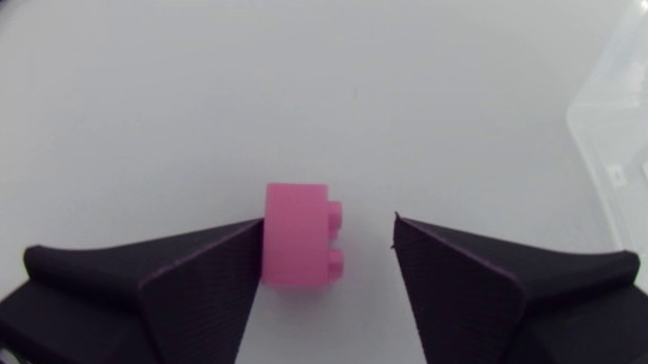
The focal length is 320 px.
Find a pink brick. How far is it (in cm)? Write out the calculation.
Pixel: (299, 235)
Opposite edges: (302, 184), (302, 288)
Size in pixels = 288 - 184 = 104 px
Actual size: about 3.2 cm
Depth = focal length * actual size / size in pixels = 320 * 3.2 / 104 = 9.8 cm
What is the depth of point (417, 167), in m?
0.14
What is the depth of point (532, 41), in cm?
19.5
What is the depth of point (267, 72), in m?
0.16
